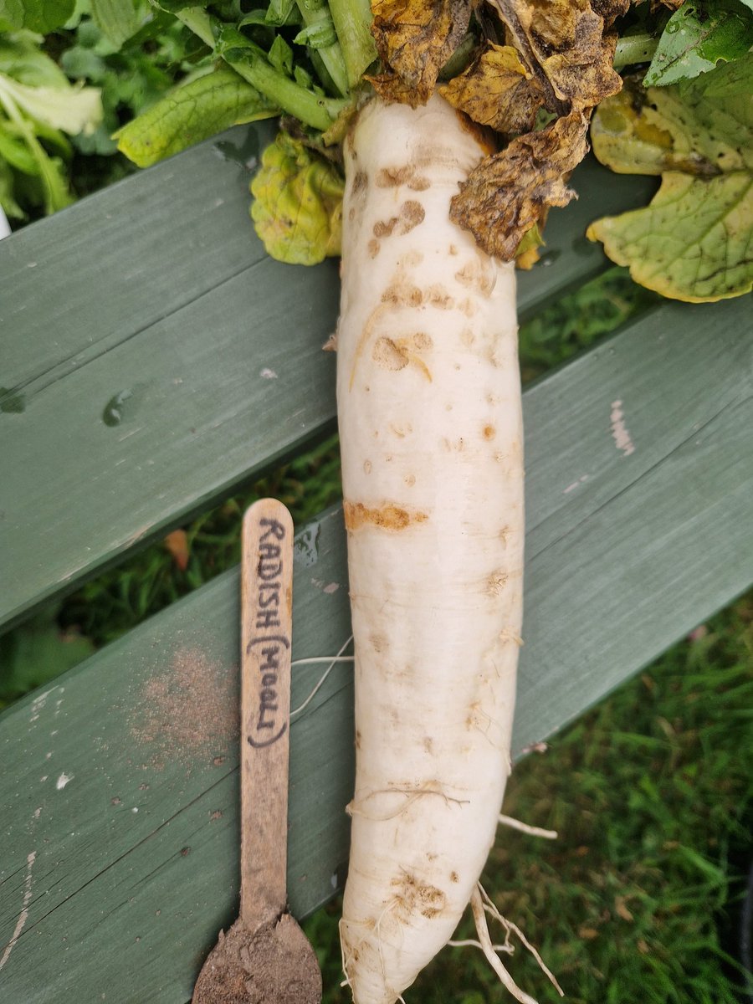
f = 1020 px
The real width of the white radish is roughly four centimetres.
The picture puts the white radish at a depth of twenty-six centimetres.
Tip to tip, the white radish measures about twenty-three centimetres.
